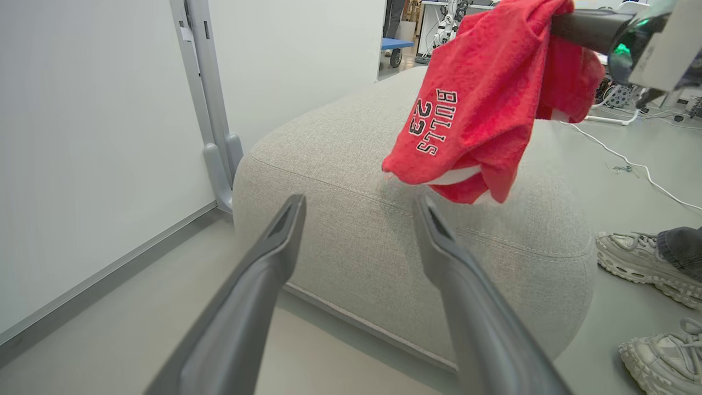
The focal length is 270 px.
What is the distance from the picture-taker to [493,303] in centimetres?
6.3

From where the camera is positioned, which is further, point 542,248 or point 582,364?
point 582,364

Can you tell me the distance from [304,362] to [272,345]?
69 mm

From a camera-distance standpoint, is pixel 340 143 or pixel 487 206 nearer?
pixel 487 206

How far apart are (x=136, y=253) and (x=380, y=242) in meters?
0.558

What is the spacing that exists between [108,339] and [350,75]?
1141 millimetres

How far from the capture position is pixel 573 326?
12.15 inches

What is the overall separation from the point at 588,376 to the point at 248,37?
3.381 feet

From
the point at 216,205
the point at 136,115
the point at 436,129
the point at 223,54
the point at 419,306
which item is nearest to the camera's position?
the point at 436,129

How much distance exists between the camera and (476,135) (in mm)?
210

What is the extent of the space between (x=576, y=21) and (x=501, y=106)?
0.261 ft

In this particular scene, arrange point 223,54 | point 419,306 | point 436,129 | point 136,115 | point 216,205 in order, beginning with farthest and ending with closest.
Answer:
point 216,205 → point 223,54 → point 136,115 → point 419,306 → point 436,129

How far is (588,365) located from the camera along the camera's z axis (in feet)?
1.607

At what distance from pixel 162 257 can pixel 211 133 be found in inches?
12.88

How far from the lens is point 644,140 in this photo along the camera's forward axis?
1.595 m

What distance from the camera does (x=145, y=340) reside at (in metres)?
0.479

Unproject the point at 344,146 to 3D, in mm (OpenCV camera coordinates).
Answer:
(-13, -65, 420)

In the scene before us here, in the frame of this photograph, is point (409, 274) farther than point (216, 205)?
No

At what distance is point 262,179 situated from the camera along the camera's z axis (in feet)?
1.368

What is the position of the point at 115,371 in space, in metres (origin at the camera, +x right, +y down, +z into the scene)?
(-0.408, 0.317, 0.430)

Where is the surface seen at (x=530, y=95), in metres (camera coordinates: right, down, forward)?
(0.130, -0.067, 0.193)

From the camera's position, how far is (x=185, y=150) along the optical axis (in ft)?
1.978

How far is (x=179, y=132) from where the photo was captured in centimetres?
57.7
